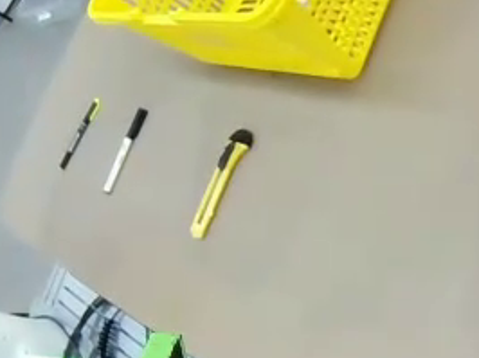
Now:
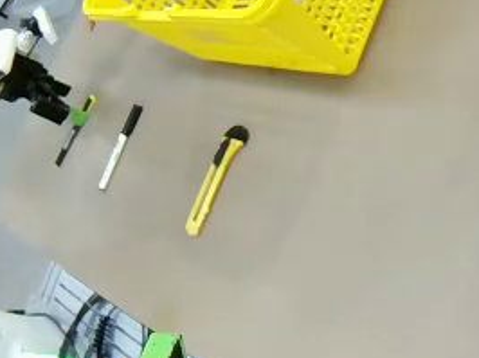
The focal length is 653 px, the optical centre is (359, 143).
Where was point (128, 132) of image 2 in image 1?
[133, 135]
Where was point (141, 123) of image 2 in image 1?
[146, 126]
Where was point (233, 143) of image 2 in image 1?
[237, 146]
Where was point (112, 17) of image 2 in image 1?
[117, 20]
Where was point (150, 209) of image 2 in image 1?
[155, 212]
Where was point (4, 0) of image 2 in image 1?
[9, 4]
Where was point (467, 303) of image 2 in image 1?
[471, 306]
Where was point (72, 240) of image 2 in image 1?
[77, 243]
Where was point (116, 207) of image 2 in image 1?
[120, 211]
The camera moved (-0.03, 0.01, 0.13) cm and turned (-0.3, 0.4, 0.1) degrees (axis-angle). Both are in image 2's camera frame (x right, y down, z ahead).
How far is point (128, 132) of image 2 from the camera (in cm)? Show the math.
In image 1: (133, 135)
Lens distortion: too large to triangulate
Estimated depth ≈ 92.7 cm
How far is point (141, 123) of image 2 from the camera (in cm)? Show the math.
In image 1: (146, 126)
Lens distortion: too large to triangulate
Estimated depth ≈ 92.1 cm
